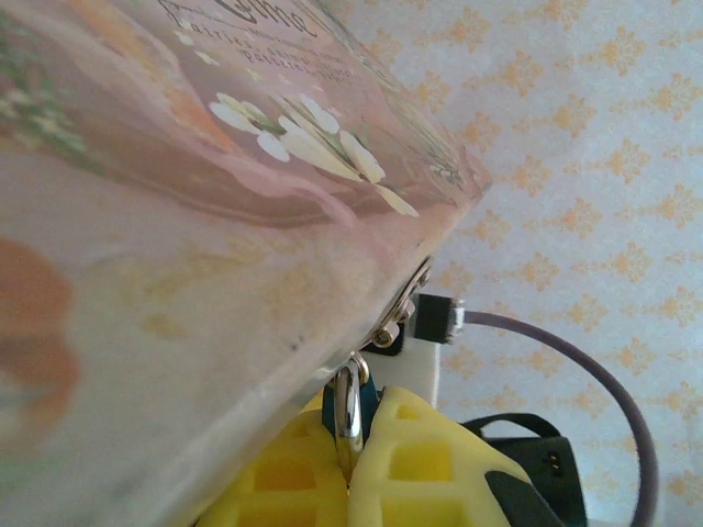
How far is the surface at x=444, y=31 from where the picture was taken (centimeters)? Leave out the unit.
60.7

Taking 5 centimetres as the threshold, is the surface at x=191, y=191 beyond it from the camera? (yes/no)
Yes

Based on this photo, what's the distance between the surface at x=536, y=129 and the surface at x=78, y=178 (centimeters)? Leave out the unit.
64.3

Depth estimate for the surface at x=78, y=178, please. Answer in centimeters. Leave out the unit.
6.3

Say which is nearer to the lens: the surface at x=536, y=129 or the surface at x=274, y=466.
surface at x=274, y=466

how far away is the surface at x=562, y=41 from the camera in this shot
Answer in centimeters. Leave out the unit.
57.0

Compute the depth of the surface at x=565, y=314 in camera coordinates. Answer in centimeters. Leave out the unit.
64.1

